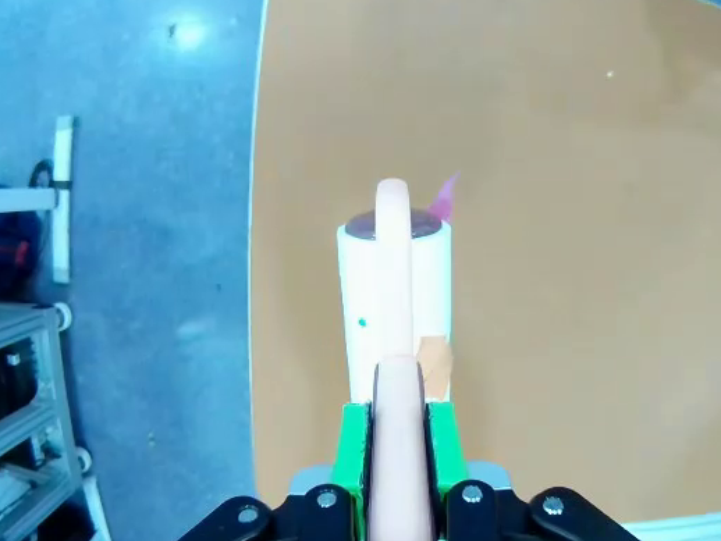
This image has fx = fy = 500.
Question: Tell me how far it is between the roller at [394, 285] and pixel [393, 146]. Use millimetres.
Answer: about 327 mm

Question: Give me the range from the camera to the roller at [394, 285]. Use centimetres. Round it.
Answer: about 15 cm

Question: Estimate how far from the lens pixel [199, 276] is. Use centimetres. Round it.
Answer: about 129 cm

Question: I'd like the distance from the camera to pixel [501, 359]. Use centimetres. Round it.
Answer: about 47 cm

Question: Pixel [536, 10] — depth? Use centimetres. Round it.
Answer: about 43 cm

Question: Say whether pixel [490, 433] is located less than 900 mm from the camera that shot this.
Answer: yes

